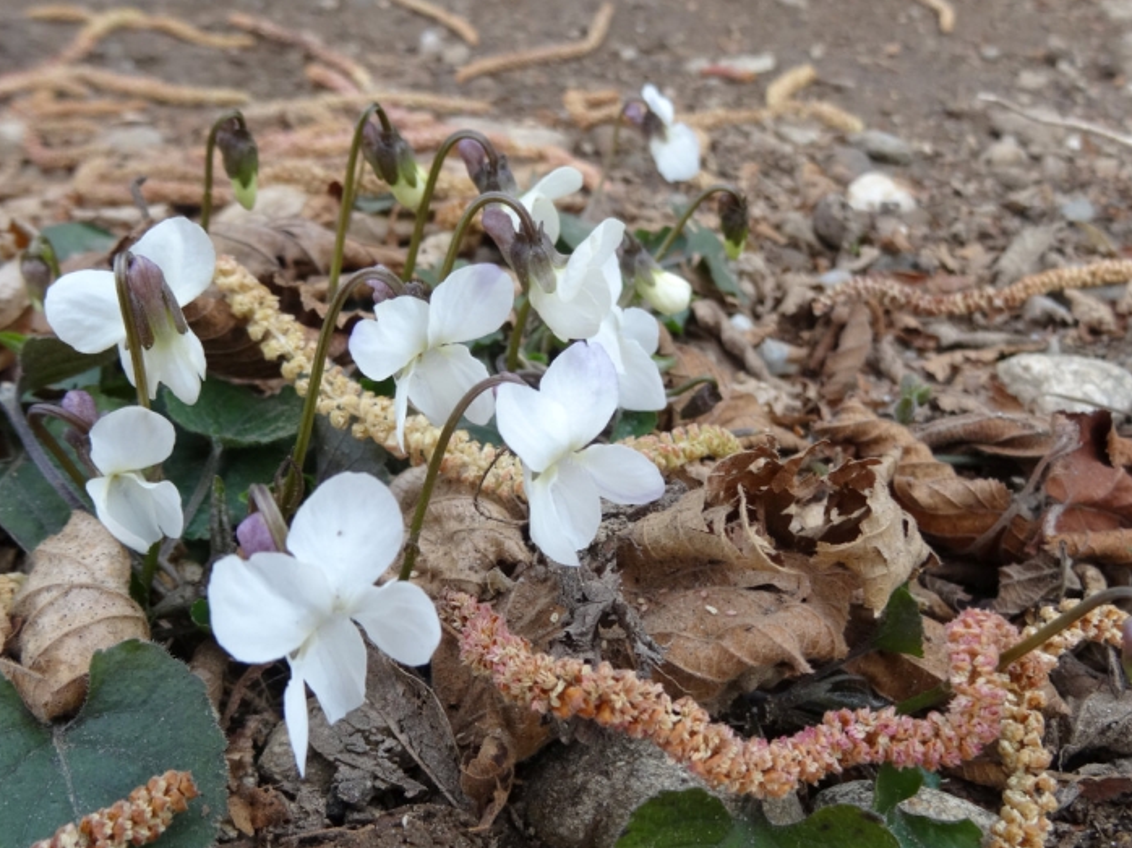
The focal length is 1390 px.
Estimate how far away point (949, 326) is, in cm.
17.7
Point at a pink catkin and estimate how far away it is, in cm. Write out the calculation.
Location: (724, 741)
Endpoints: (461, 655), (998, 732)
Apparent size = √((998 − 461)² + (732 − 655)²) = 542 px
Real size ≈ 3.9 cm
Depth = focal length × real size / apparent size = 1390 × 3.9 / 542 = 10.0 cm
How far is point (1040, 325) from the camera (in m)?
0.179
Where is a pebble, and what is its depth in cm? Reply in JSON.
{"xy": [1067, 383], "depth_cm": 15.8}
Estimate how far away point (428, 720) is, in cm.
11.4
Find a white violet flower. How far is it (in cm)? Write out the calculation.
Location: (326, 602)
Endpoints: (295, 764), (380, 480)
Apparent size = √((380 − 295)² + (764 − 480)²) = 296 px
Real size ≈ 1.9 cm
Depth = focal length × real size / apparent size = 1390 × 1.9 / 296 = 8.9 cm
